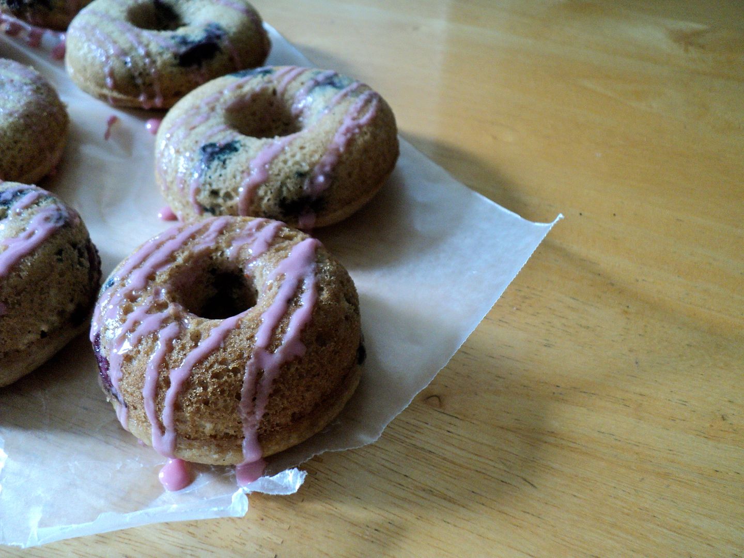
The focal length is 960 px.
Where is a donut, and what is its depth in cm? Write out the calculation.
Pixel: (227, 341)
Endpoints: (97, 358), (358, 321)
Span in pixels = sqrt((358 - 97)**2 + (358 - 321)**2) = 264 px
Real span ~ 7.8 cm
Depth = focal length * real span / span in pixels = 960 * 7.8 / 264 = 28.4 cm
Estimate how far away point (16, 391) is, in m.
0.310
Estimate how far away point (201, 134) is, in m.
0.357
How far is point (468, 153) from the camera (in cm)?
40.3
